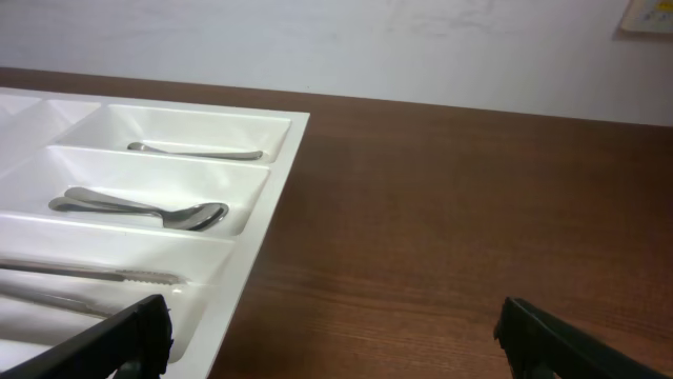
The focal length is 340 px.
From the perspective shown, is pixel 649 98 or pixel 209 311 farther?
pixel 649 98

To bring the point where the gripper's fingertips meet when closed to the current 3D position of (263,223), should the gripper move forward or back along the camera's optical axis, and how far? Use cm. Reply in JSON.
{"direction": "forward", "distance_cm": 17.8}

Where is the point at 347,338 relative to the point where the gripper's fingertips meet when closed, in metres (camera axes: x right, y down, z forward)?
(0.011, 0.077, 0.158)

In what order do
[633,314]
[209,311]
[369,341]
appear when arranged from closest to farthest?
[209,311]
[369,341]
[633,314]

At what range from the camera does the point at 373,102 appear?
0.592 m

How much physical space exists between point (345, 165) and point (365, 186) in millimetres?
48

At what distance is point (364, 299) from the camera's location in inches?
11.02

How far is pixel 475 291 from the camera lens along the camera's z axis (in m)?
0.292

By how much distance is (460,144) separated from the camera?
49.0 centimetres

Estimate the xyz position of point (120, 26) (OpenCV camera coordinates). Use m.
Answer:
(-0.369, -0.279, 0.586)

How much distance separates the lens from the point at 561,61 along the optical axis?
0.541 metres

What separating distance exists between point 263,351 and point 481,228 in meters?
0.243

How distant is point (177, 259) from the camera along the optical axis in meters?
0.275

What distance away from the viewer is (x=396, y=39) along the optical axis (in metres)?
0.552

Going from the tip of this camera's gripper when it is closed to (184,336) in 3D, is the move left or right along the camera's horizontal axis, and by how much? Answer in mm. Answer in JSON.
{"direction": "left", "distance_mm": 108}

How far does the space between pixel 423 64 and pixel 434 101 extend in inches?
2.75

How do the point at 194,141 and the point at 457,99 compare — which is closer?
the point at 194,141

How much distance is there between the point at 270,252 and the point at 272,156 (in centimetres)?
15.5

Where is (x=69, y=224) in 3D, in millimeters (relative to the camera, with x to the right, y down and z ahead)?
(-210, 29, 270)

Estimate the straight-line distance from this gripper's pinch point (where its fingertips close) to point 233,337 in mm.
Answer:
188

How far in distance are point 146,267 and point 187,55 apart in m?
0.452

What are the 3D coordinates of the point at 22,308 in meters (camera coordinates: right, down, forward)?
(-0.236, 0.092, 0.257)

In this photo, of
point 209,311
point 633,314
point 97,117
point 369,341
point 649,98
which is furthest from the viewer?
point 649,98

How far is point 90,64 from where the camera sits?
2.080ft

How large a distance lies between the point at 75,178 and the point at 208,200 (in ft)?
0.509

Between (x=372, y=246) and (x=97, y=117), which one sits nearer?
(x=372, y=246)

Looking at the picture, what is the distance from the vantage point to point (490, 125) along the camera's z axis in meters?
0.545
